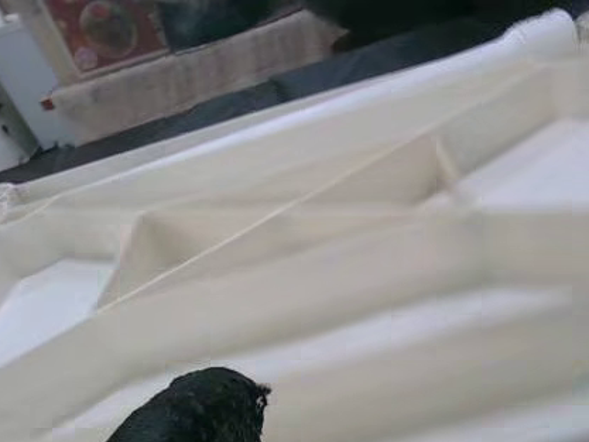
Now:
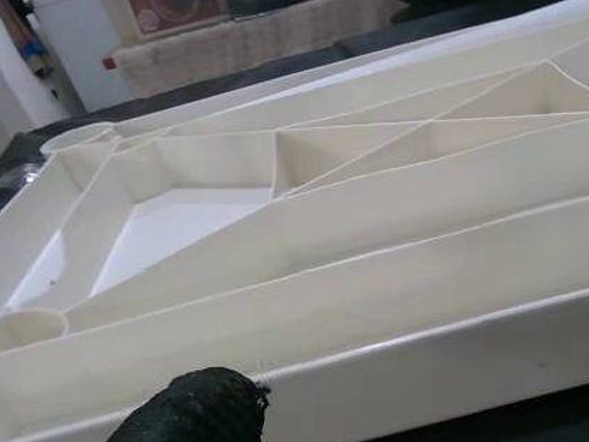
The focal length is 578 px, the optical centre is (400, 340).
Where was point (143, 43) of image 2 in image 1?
[82, 81]
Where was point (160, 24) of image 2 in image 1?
[98, 62]
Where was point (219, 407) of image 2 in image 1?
on the gripper
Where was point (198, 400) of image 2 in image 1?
on the gripper
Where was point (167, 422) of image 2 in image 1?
on the gripper
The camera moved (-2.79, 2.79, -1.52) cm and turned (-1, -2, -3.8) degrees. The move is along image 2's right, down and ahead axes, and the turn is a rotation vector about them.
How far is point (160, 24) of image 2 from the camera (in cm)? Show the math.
Same point in image 1: (98, 62)
Lens distortion: small
Without the rotation = (98, 62) rotated by (1, 2, 3.8) degrees = (140, 36)
Parallax in x = 140 - 160 = -20 px
Pixels from centre = 140 - 400 = -260 px
Depth = (focal length * move right - pixels from centre * move ahead) / parallax = (578 * (-2.79) - (-260) * (-1.52)) / (-20) = (-1612.62 - 395.2) / (-20) = -2007.82 / (-20) = 100.4 cm
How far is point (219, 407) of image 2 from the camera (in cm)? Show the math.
Same point in image 1: it moves with the camera, so can't triangulate
Depth ~ 8.5 cm
